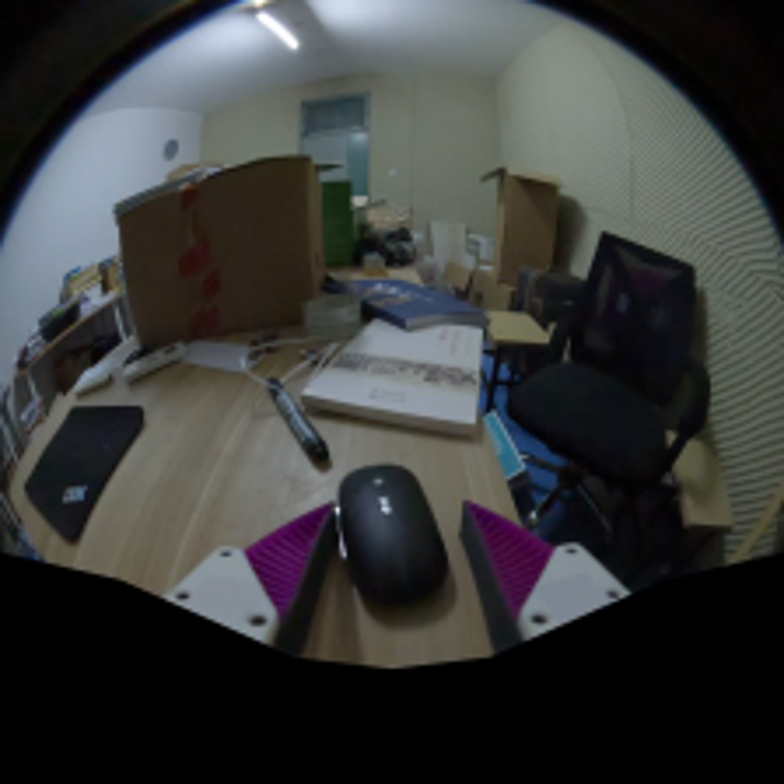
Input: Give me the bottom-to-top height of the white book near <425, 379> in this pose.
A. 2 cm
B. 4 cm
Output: A
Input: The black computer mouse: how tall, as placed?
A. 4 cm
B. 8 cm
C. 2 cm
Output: A
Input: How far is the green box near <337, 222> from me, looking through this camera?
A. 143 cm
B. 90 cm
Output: B
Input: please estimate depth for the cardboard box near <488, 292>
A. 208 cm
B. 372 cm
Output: A
